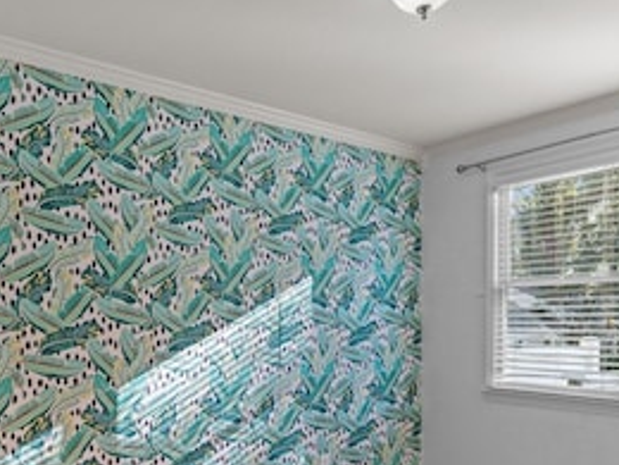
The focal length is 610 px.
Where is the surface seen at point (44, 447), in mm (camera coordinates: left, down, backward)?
(1238, 995, -2568)

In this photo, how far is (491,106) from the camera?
12.9 ft

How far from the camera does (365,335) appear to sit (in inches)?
165

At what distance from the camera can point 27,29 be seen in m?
2.67

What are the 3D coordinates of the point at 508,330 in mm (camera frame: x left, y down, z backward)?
(-1280, 686, -4178)

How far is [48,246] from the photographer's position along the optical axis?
272cm

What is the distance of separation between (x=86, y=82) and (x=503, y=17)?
1.88 metres

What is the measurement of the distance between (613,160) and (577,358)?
1.15 m

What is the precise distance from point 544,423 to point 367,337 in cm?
121

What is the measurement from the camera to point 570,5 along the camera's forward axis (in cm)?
280

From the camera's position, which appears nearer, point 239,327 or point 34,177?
point 34,177

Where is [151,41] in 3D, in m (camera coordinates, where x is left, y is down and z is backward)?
(0.74, -0.83, -2.86)

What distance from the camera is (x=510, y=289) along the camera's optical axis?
13.8 feet

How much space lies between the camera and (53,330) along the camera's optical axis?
2.69m

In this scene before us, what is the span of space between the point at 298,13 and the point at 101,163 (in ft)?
3.76

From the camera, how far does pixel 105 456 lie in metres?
2.78

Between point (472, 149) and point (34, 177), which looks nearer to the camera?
point (34, 177)

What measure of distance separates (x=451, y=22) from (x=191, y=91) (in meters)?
1.35

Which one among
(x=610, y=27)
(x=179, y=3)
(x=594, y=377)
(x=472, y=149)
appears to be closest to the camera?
(x=179, y=3)

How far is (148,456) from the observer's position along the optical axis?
294 centimetres

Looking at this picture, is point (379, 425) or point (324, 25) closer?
point (324, 25)

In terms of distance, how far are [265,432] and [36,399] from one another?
1427 millimetres

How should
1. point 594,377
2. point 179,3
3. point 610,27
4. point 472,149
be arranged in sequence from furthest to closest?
point 472,149, point 594,377, point 610,27, point 179,3
